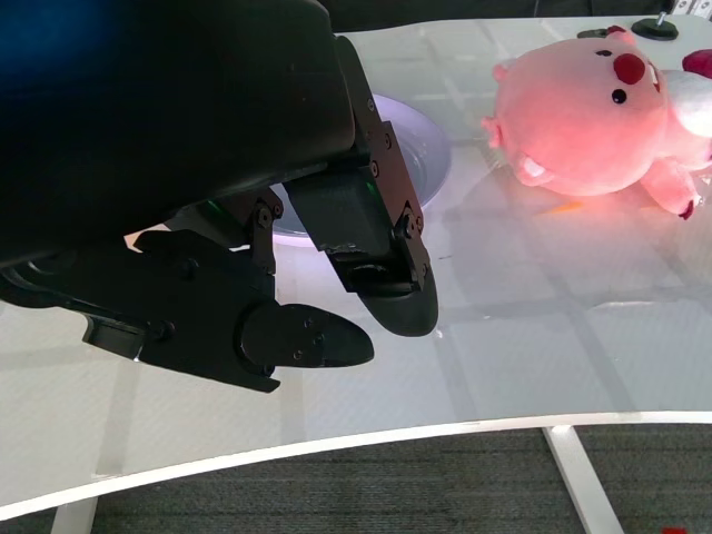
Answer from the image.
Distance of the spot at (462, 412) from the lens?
23 cm.
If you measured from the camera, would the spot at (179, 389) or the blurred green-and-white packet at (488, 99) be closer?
No blurred green-and-white packet in view, so I can't say.
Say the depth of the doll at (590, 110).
28 cm.
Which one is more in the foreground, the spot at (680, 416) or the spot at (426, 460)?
The spot at (680, 416).
